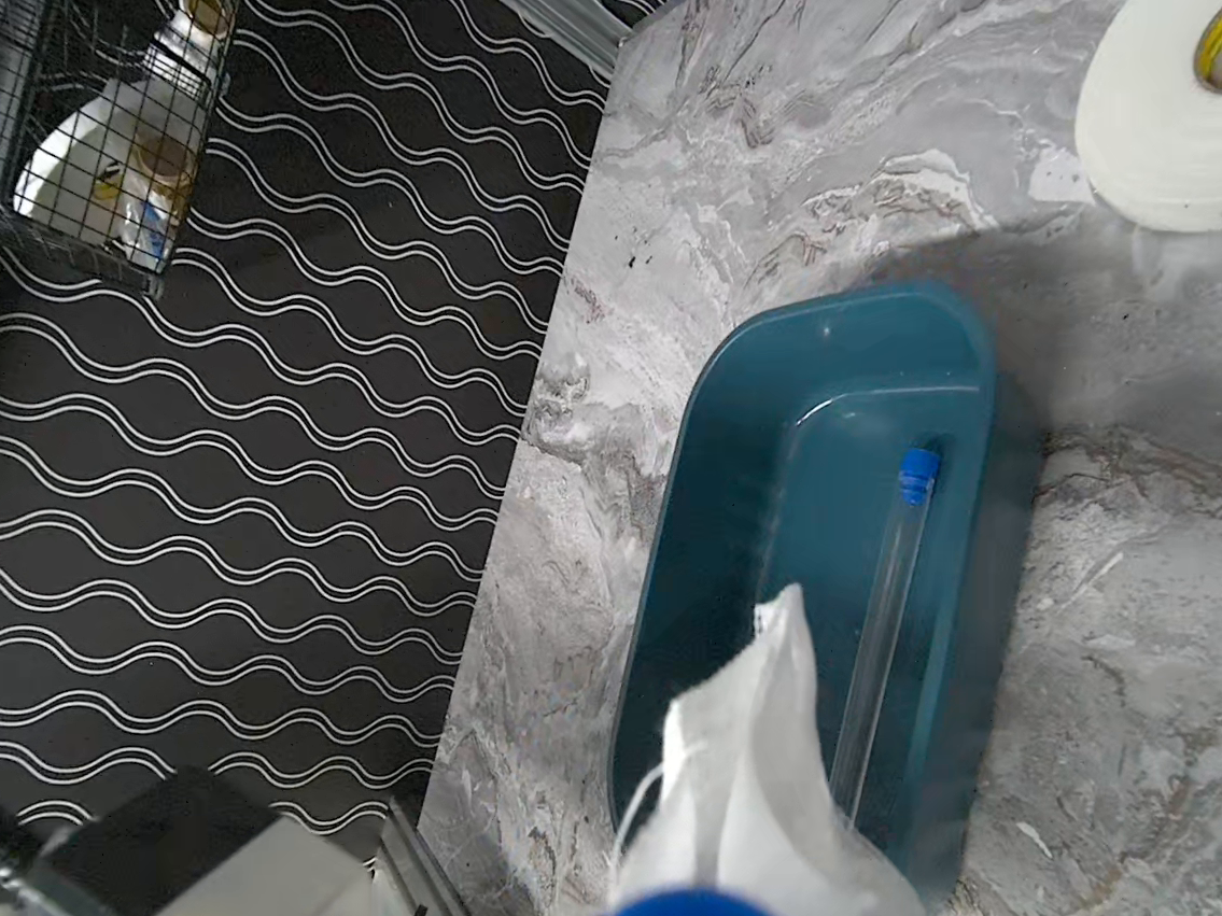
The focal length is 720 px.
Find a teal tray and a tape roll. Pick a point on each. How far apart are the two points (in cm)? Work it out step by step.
Teal tray: at (843, 380), depth ≈ 35.0 cm
Tape roll: at (1194, 155), depth ≈ 25.4 cm
Gap across the image ≈ 11.7 cm
Depth gap = 35.0 − 25.4 = 9.6 cm
Straight-line distance = √(gap across the image² + depth gap²) = √(11.7² + 9.6²) = 15.1 cm
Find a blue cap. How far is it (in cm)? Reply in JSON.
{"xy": [922, 465], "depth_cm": 30.8}
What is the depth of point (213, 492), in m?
0.583
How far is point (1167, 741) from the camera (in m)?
0.233
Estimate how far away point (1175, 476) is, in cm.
24.6
